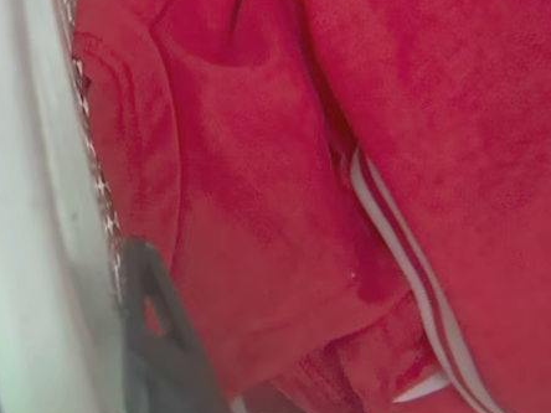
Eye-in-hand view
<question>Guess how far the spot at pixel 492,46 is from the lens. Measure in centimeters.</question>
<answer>18.4</answer>
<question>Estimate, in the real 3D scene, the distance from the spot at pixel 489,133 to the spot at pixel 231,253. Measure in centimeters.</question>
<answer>7.6</answer>
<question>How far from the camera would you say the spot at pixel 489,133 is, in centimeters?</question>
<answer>18.1</answer>
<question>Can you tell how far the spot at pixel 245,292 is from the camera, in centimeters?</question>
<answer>18.4</answer>
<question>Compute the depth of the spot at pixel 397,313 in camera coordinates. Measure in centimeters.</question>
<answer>19.8</answer>
